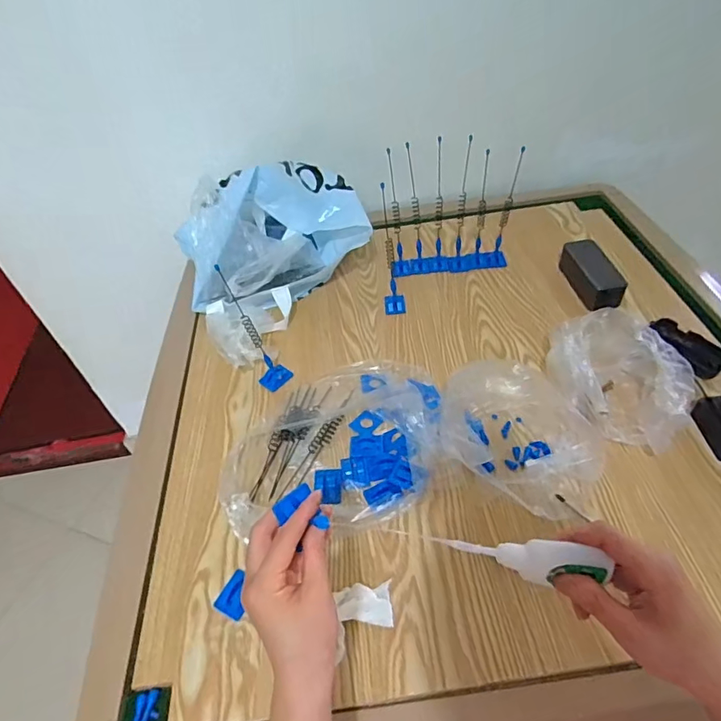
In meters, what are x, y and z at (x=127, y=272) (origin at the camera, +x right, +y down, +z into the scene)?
(-0.592, -0.223, 1.245)

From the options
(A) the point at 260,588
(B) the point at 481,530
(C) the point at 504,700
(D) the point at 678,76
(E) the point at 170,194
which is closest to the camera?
(A) the point at 260,588

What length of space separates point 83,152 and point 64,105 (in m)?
0.10

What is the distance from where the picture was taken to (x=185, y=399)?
75.2 centimetres

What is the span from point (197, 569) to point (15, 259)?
0.97 metres

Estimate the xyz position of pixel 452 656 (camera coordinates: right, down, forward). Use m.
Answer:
(0.091, 0.292, 0.487)

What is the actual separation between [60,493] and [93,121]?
1.53m

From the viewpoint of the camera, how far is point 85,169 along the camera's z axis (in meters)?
1.08

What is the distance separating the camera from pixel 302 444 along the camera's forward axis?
25.83 inches

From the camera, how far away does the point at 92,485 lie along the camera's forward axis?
198.2cm

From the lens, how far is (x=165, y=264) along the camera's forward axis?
4.059 ft

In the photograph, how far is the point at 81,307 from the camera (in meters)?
1.25

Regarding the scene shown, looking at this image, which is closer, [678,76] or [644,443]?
[644,443]

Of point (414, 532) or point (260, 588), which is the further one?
point (414, 532)

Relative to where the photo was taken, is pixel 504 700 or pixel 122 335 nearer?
pixel 504 700

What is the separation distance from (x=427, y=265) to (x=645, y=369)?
40.2 cm

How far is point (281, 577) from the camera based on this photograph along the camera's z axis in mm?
351

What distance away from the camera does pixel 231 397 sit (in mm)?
743

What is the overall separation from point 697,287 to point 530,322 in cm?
30.1

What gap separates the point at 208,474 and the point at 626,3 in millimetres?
1500

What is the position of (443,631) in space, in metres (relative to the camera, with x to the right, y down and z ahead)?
(0.085, 0.276, 0.503)

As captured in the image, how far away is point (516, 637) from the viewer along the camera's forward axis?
49.4 cm

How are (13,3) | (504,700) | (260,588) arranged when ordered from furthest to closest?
(13,3) > (504,700) > (260,588)
